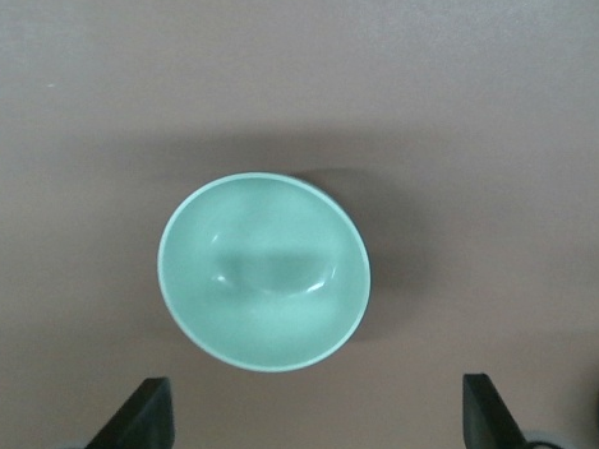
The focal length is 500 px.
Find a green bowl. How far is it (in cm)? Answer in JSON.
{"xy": [265, 273], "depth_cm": 36.4}
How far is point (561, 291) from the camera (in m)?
0.35
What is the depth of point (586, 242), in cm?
34.0
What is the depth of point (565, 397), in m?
0.37
